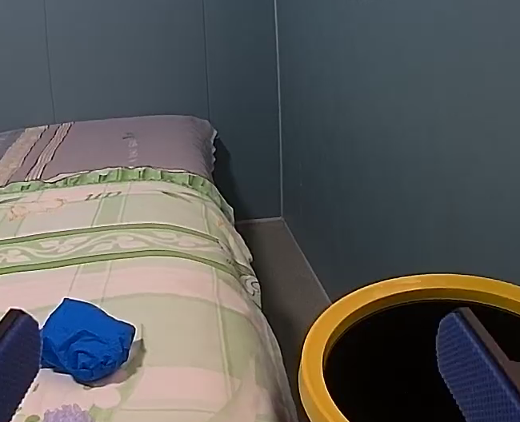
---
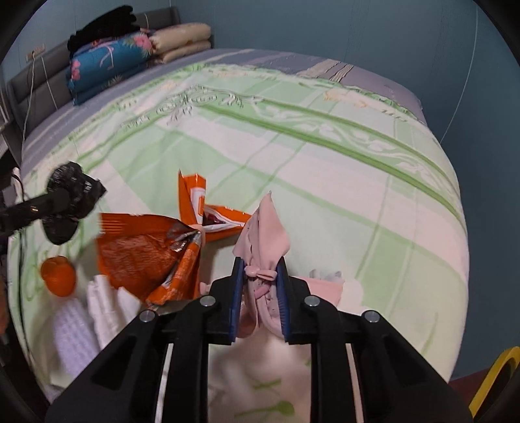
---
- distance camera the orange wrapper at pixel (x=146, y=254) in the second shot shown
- About 11.6 cm from the camera.
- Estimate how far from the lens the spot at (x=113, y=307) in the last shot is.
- Approximately 10.7 cm.
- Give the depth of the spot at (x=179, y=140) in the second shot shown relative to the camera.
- I'd say 29.0 cm.
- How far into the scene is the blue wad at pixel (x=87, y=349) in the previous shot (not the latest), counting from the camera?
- That's 39.8 cm.
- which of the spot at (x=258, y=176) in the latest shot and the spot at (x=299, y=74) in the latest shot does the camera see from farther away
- My answer is the spot at (x=299, y=74) in the latest shot.
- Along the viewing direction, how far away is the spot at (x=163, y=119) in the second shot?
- About 34.9 cm.
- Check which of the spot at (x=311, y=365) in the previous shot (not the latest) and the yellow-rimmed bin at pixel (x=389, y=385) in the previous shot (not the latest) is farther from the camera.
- The yellow-rimmed bin at pixel (x=389, y=385) in the previous shot (not the latest).
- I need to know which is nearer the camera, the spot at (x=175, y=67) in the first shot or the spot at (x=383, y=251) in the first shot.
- The spot at (x=383, y=251) in the first shot is closer.
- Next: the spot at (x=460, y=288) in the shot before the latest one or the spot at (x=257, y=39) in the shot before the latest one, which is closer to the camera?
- The spot at (x=460, y=288) in the shot before the latest one is closer.
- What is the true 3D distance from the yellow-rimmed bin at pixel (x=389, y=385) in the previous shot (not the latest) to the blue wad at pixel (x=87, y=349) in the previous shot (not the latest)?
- That's roughly 31.3 cm.
